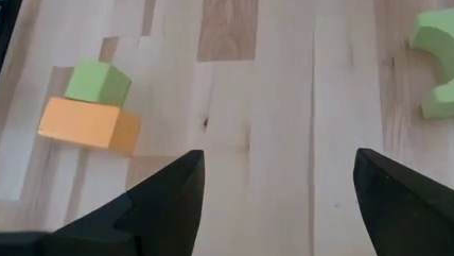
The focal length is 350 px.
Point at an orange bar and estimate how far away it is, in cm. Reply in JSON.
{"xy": [89, 124], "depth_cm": 23.7}
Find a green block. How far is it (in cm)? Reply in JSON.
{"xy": [446, 38], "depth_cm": 21.1}
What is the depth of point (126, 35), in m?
0.292
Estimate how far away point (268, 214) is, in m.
0.223
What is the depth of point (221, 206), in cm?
23.1
